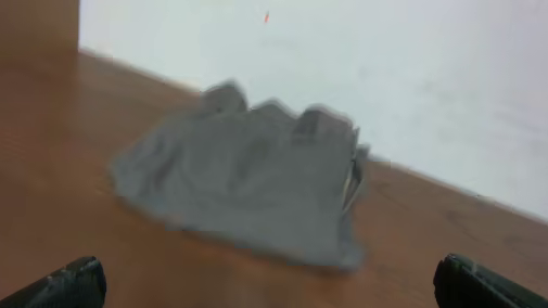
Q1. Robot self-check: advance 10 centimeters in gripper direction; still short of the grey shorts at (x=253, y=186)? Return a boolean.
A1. True

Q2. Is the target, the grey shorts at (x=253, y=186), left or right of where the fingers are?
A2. left

